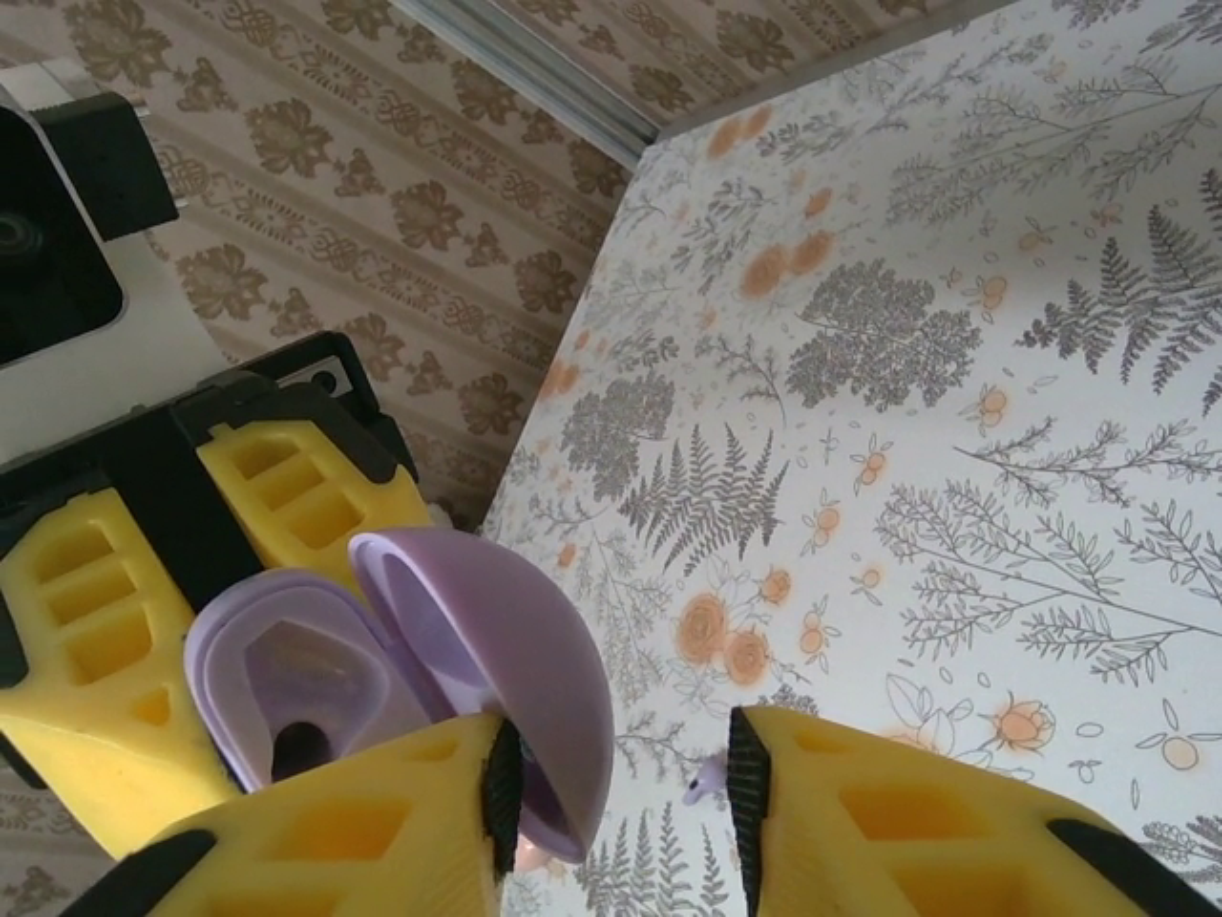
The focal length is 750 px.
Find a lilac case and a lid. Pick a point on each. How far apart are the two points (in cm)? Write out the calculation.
Lilac case: at (308, 677), depth ~ 9.7 cm
Lid: at (489, 639), depth ~ 8.5 cm
Difference in the image plane ~ 2.7 cm
Depth difference = 9.7 - 8.5 = 1.2 cm
Straight-line distance = sqrt(difference in the image plane**2 + depth difference**2) = sqrt(2.7**2 + 1.2**2) = 3.0 cm
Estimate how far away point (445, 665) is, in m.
0.097
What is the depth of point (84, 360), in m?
0.142
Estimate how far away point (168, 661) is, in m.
0.101
